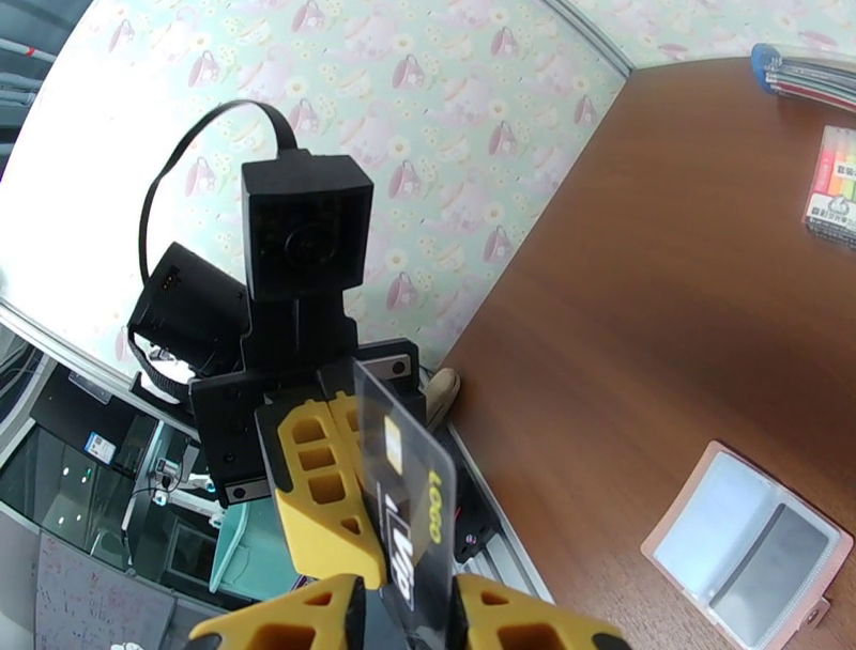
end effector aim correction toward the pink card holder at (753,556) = right by 22.2 cm, down by 13.1 cm
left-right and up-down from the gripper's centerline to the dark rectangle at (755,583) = right by 22.0 cm, down by 13.9 cm
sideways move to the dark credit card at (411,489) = left by 0.4 cm
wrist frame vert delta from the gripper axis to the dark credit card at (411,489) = up by 1.8 cm
